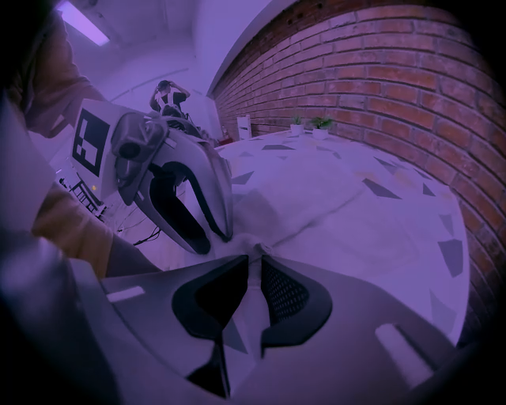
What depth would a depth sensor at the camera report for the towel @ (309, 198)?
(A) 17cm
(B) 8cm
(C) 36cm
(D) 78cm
A
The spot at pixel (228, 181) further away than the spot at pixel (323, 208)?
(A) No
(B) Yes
A
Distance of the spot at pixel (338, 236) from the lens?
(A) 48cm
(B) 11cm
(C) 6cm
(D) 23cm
B
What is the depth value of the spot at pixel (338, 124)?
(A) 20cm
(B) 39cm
B
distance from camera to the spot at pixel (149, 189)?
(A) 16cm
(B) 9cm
B
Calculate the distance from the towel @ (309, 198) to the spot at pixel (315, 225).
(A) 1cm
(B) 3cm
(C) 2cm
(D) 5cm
D
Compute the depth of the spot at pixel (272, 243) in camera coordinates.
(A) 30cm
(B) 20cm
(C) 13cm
C
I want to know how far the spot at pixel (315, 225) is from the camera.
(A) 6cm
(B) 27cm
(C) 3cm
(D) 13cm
D
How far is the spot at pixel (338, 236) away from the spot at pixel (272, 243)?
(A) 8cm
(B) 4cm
A
